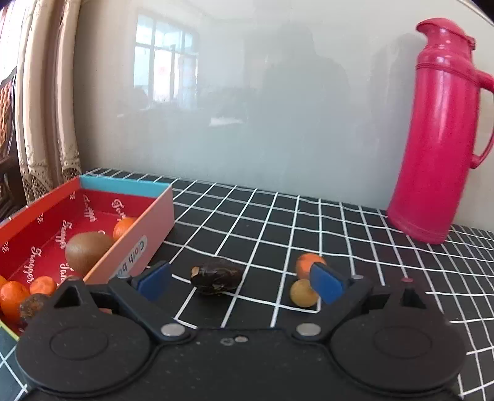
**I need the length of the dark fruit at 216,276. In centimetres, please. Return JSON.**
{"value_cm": 4.6}

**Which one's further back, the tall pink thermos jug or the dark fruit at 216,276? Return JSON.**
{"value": "tall pink thermos jug"}

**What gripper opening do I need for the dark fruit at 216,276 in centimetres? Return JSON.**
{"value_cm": 2.9}

